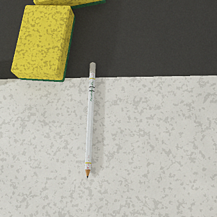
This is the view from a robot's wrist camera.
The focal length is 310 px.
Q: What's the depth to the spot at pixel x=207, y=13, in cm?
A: Around 40.6cm.
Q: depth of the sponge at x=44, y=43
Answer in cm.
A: Around 40.1cm.
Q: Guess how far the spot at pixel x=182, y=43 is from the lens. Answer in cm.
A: Around 40.0cm.
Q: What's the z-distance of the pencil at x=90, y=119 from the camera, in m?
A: Around 0.382m.
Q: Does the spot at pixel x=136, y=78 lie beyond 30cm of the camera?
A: Yes.
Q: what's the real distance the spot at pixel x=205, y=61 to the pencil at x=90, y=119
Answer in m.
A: Around 0.158m.
